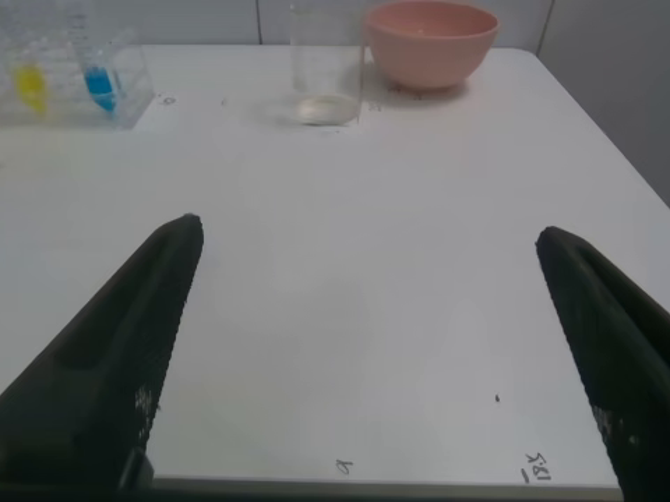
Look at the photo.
Prompt: Which one is deeper in the image, the spot at pixel (88, 345) or the spot at pixel (204, 402)?
Response: the spot at pixel (204, 402)

Prompt: Which one is deeper in the image, the spot at pixel (425, 318) or the spot at pixel (553, 133)?
Response: the spot at pixel (553, 133)

Prompt: Which one is deeper in the image, the spot at pixel (87, 352) or the spot at pixel (210, 292)?
Response: the spot at pixel (210, 292)

